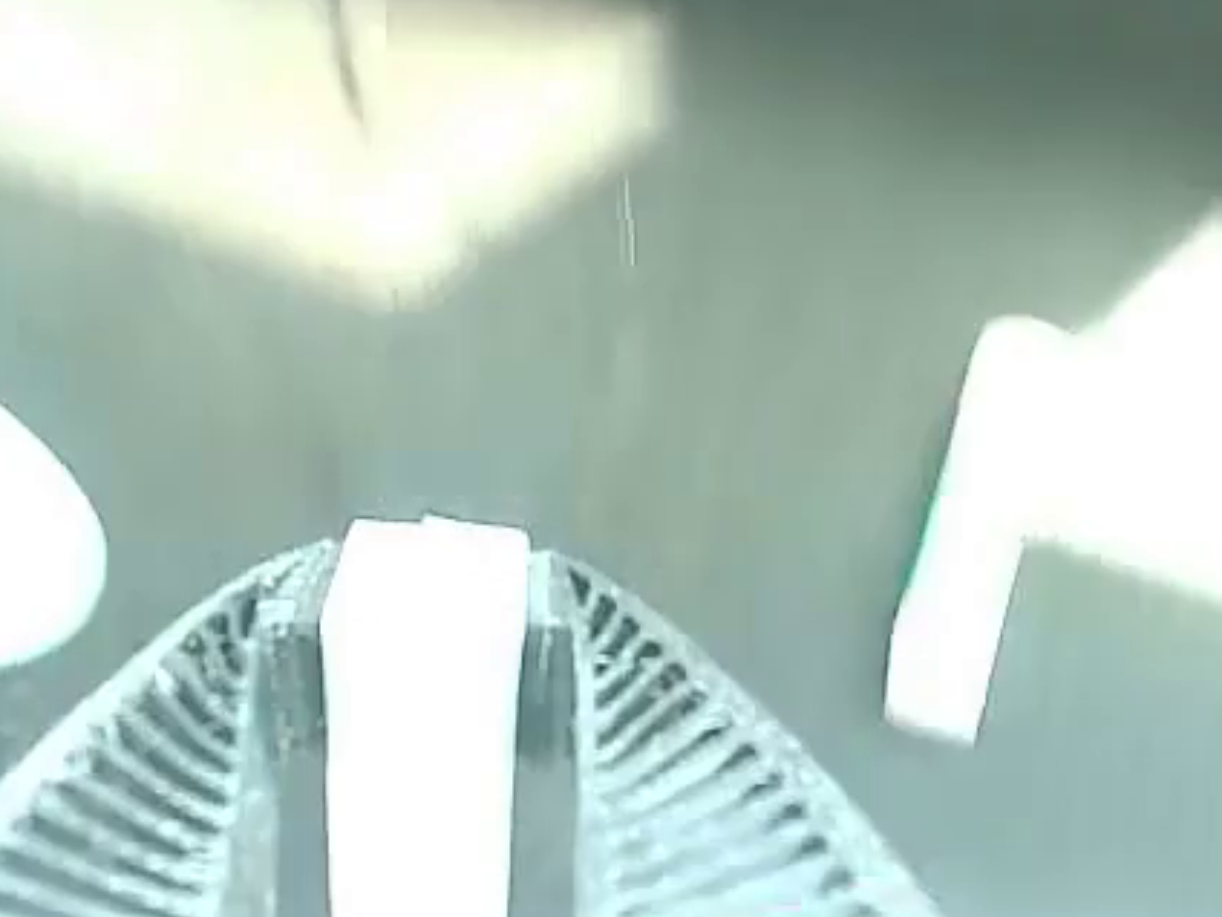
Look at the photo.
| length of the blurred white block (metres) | 0.104 |
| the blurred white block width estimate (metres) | 0.022 |
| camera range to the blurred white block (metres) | 0.306 |
